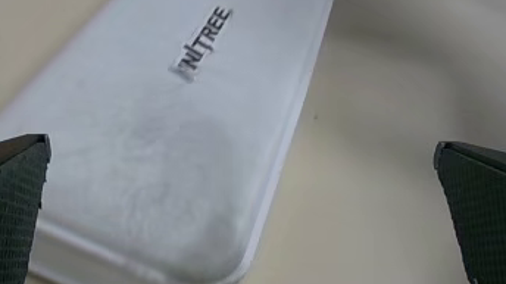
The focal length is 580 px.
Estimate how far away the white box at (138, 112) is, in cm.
17.8
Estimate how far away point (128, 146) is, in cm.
16.2
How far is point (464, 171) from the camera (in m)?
0.095
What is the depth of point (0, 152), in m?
0.088
